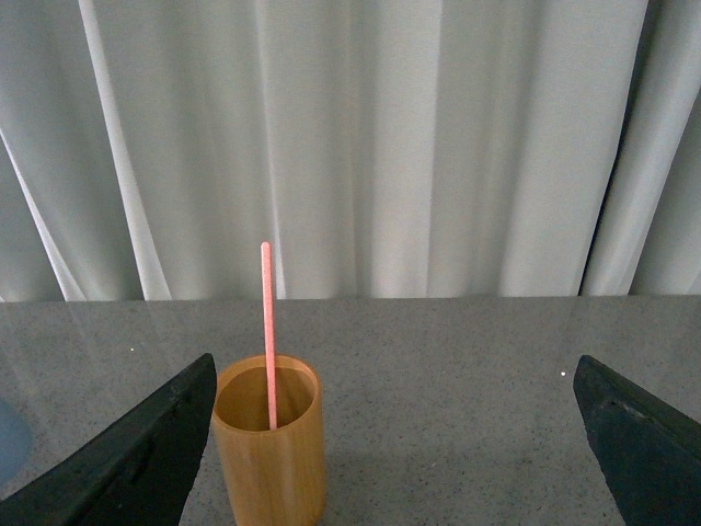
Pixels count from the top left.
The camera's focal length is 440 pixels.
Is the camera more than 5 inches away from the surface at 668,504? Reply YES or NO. NO
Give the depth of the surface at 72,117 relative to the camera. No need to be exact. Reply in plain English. It's about 21 inches away.
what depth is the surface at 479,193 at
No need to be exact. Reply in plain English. About 23 inches.
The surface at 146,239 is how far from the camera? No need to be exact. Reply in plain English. Close to 23 inches.
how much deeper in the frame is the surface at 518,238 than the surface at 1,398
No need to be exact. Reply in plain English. The surface at 518,238 is farther by 5 inches.
